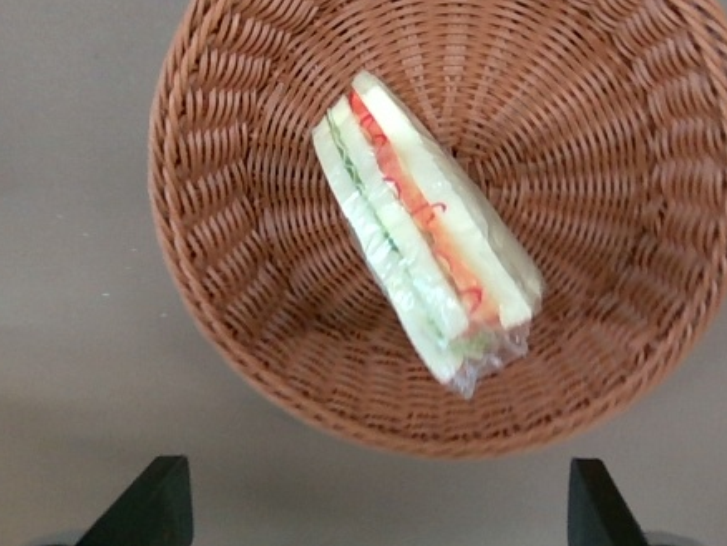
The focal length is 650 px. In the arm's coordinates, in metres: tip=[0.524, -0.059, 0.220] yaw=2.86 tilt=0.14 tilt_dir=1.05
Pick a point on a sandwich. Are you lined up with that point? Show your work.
Sandwich: pixel (425, 253)
Where the gripper would land: (410, 310)
Offset right in the image ≈ 0.007 m
Offset up in the image ≈ 0.021 m
Image right, in the arm's axes = (cos(yaw), sin(yaw)) = (cos(2.86), sin(2.86)) = (-0.961, 0.278)
Image up, in the arm's axes = (-sin(yaw), cos(yaw)) = (-0.278, -0.961)
Move = offset right × image right + offset up × image up = 0.007 × (-0.961, 0.278) + 0.021 × (-0.278, -0.961) = (-0.013, -0.018) m
Goal = tip + move = (0.524, -0.059) + (-0.013, -0.018) = (0.511, -0.077) m
Length of the move = √((-0.013)² + (-0.018)²) = 0.022 m
Lined up (within 0.02 m)? 0.022 ≥ 0.02, so no
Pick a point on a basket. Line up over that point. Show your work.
Basket: pixel (626, 103)
Where the gripper would land: (410, 310)
Offset right in the image ≈ 0.107 m
Offset up in the image ≈ 0.076 m
Image right, in the arm's axes = (cos(yaw), sin(yaw)) = (cos(2.86), sin(2.86)) = (-0.961, 0.278)
Image up, in the arm's axes = (-sin(yaw), cos(yaw)) = (-0.278, -0.961)
Move = offset right × image right + offset up × image up = 0.107 × (-0.961, 0.278) + 0.076 × (-0.278, -0.961) = (-0.124, -0.043) m
Goal = tip + move = (0.524, -0.059) + (-0.124, -0.043) = (0.400, -0.102) m
Length of the move = √((-0.124)² + (-0.043)²) = 0.131 m
Already lined up (within 0.02 m)? 0.131 ≥ 0.02, so no
